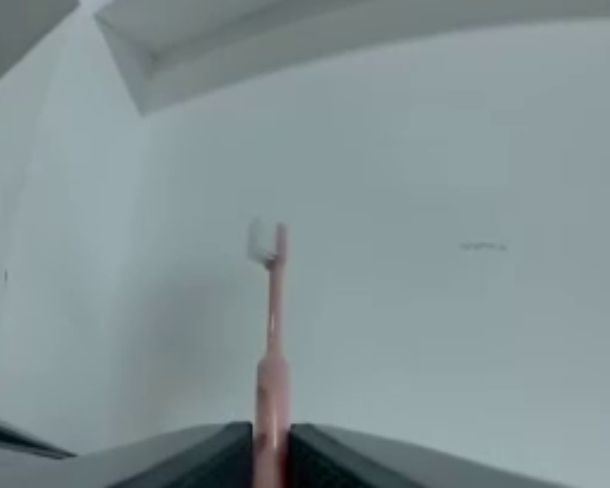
Query: What's the camera depth reading for the point at (351, 379)? Roughly is fine. Tell me briefly.
Result: 16 inches.
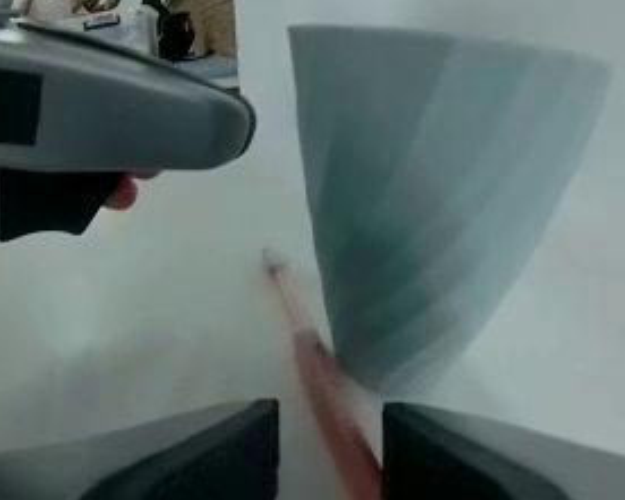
Query: What's the camera depth reading for the point at (463, 3)? Roughly is fine. Tell me briefly.
Result: 15 inches.
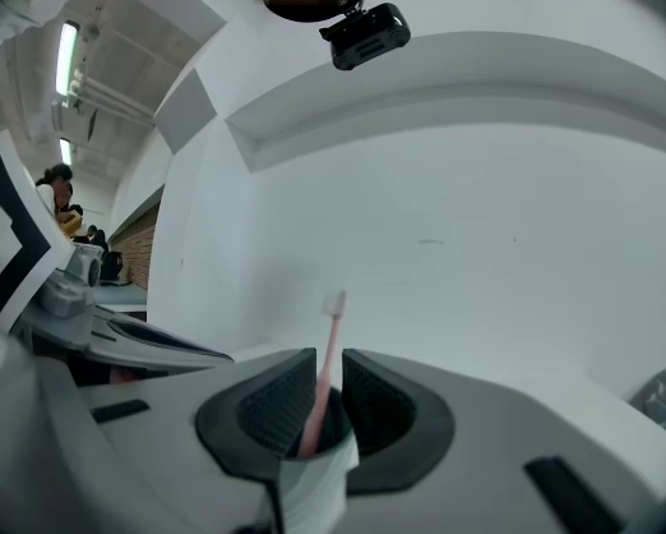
Query: What's the camera depth reading for the point at (327, 137)? Roughly is fine. Tell me briefly.
Result: 19 inches.
